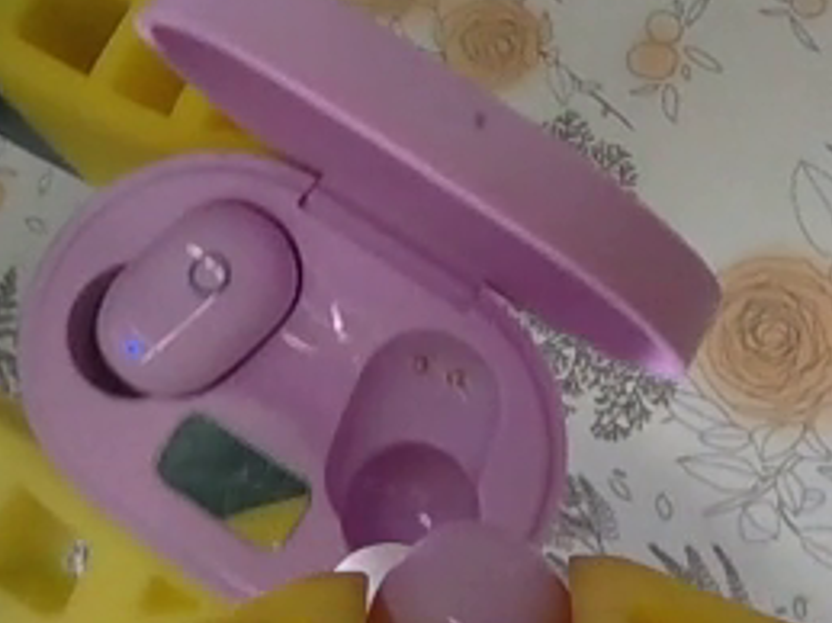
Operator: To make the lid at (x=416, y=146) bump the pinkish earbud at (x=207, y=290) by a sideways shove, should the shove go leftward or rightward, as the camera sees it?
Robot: Leftward
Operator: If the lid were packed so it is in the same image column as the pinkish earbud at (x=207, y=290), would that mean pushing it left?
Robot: Yes
